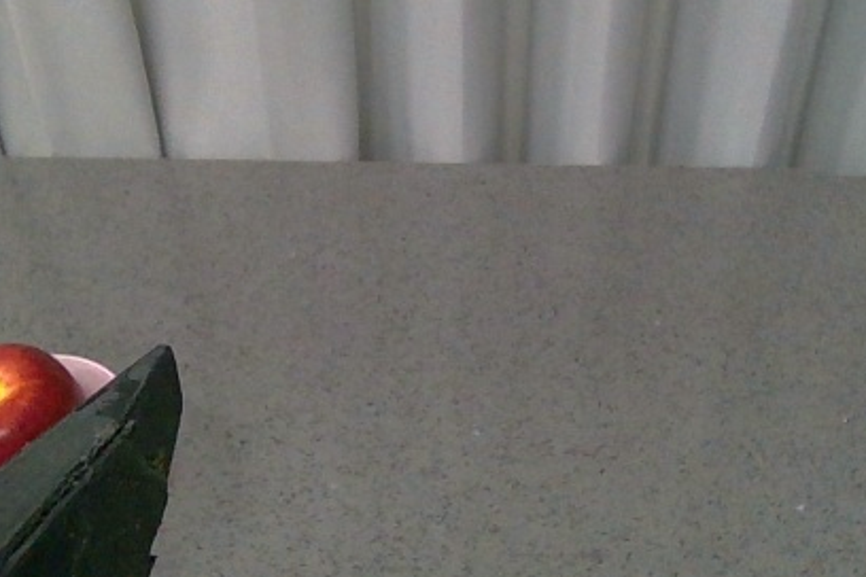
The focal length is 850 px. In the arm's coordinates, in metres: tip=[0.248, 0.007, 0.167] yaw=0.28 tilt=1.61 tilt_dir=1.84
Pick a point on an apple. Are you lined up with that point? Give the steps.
Apple: pixel (3, 395)
Spot straight below the gripper: below the image
Gap right in the image ≈ -0.210 m
Gap up in the image ≈ 0.210 m
Image right, in the arm's axes = (cos(yaw), sin(yaw)) = (cos(0.28), sin(0.28)) = (0.961, 0.276)
Image up, in the arm's axes = (-sin(yaw), cos(yaw)) = (-0.276, 0.961)
Move = gap right · image right + gap up · image up = -0.210 · (0.961, 0.276) + 0.210 · (-0.276, 0.961) = (-0.260, 0.144) m
Target = tip + move = (0.248, 0.007) + (-0.260, 0.144) = (-0.012, 0.151) m
Length of the move = √((-0.260)² + 0.144²) = 0.297 m
Lined up (within 0.02 m)? 0.297 ≥ 0.02, so no
